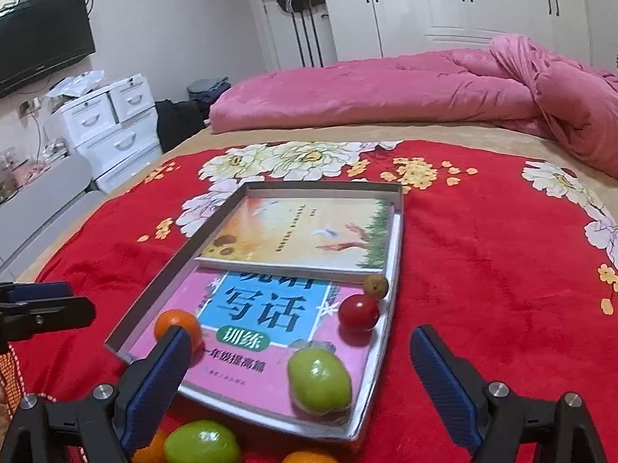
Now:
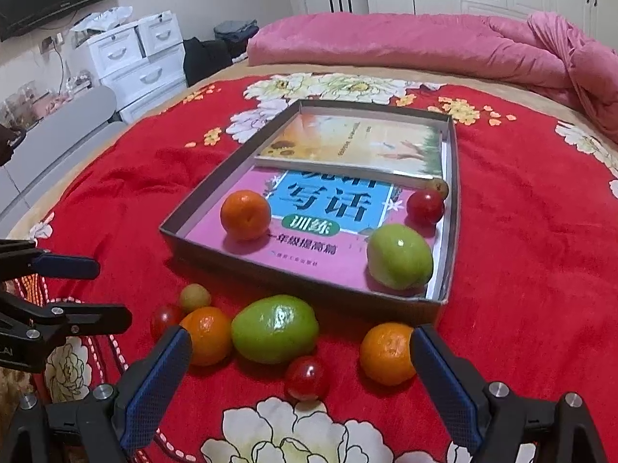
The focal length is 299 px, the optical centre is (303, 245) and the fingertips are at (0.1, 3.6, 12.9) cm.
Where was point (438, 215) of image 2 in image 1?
[372, 321]
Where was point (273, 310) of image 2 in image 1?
[198, 435]
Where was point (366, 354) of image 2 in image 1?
out of view
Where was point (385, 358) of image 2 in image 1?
out of view
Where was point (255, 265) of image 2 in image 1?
[186, 386]
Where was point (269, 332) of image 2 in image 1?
[195, 455]
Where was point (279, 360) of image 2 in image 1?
out of view
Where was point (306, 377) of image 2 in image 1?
out of view
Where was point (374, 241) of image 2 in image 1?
[290, 370]
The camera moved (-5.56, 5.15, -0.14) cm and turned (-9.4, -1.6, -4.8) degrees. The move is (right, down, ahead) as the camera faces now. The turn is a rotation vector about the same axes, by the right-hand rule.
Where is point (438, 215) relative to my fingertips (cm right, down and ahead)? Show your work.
In image 1: (372, 321)
Lens distortion: too large to triangulate
Depth: about 22.3 cm
Right of the camera: about 10.9 cm
Down from the camera: about -2.4 cm
From the fingertips = (right, down, depth) - fingertips = (10.9, -2.4, 22.3) - (0.1, 3.6, 12.9) = (10.8, -6.0, 9.4) cm
Would the fingertips close on that exact spot? no
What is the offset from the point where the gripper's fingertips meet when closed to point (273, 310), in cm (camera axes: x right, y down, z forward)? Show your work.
In image 1: (198, 435)
Lens distortion: too large to triangulate
Depth: about 17.6 cm
Right of the camera = (x - centre x) * depth / focal length = (273 - 303) * 17.6 / 299 = -1.8 cm
Down from the camera = (y - centre y) * depth / focal length = (310 - 245) * 17.6 / 299 = 3.8 cm
From the fingertips = (right, down, depth) - fingertips = (-1.8, 3.8, 17.6) - (0.1, 3.6, 12.9) = (-1.9, 0.2, 4.7) cm
Would the fingertips close on that exact spot? no
